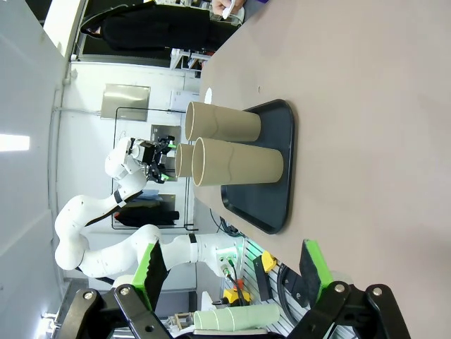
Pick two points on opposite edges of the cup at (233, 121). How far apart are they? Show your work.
Real size ≈ 16.5 cm
Edges: (185, 120), (260, 122)
Size in the image = √((260 − 185)² + (122 − 120)²) = 75 px
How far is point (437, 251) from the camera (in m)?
0.191
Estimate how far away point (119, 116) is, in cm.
393.7
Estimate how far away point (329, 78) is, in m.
0.358
